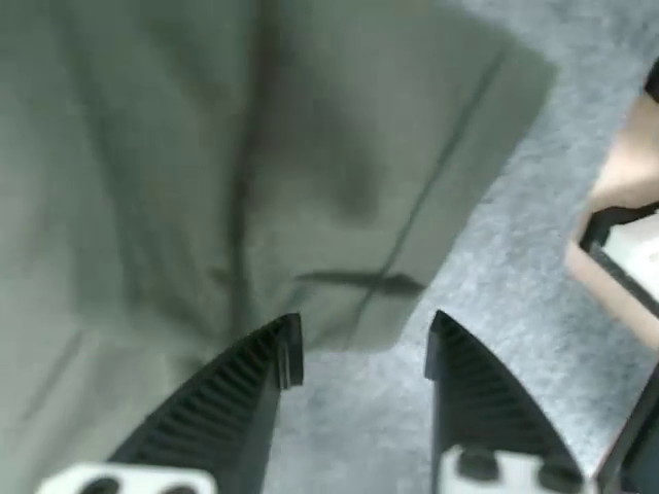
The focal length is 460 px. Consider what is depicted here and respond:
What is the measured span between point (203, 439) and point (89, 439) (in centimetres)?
14.7

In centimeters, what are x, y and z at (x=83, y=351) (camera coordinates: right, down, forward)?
(-9.6, 4.1, 18.3)

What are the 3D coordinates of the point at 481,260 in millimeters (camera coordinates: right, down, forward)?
(55, 5, 167)

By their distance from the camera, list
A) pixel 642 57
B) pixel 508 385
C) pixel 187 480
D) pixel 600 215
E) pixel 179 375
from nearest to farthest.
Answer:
pixel 187 480
pixel 508 385
pixel 642 57
pixel 600 215
pixel 179 375

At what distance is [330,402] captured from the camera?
0.19 metres

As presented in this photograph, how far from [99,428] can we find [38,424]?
0.085 feet

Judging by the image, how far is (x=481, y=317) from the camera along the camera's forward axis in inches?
6.96

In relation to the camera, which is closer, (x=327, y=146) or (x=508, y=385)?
(x=508, y=385)

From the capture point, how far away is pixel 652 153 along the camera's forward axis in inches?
6.25

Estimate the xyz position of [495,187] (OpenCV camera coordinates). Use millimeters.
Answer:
(57, -20, 157)

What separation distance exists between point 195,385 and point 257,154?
3.18 inches

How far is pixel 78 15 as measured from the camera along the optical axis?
13.9 cm

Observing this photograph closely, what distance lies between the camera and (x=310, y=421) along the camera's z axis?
19.6 cm

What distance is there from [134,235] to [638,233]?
17.2 cm

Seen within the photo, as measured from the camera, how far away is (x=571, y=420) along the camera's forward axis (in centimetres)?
19.5

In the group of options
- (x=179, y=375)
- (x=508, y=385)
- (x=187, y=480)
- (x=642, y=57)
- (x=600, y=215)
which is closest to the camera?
(x=187, y=480)

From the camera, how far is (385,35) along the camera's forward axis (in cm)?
14.0

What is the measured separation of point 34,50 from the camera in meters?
0.14

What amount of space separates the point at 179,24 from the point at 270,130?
4.0 centimetres

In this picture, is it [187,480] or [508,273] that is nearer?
[187,480]

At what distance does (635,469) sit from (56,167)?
0.839 feet

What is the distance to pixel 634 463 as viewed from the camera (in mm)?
196

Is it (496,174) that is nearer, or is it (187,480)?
(187,480)
